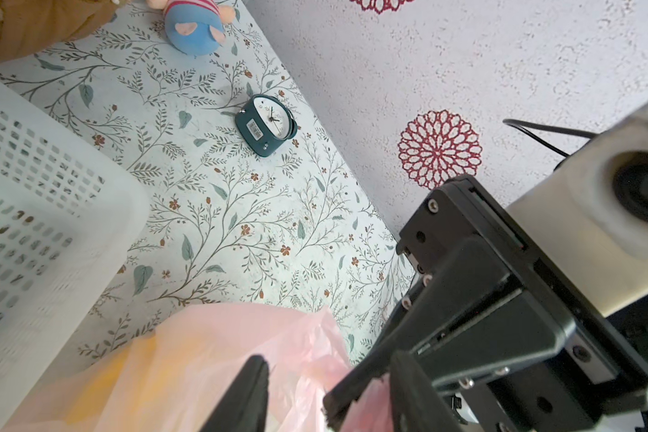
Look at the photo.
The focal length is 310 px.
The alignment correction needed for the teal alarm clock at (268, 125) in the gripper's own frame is 11 centimetres left and 4 centimetres down.
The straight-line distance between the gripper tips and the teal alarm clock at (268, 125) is 44 centimetres.
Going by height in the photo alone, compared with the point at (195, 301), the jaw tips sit lower.
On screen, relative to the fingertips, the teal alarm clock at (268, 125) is higher.
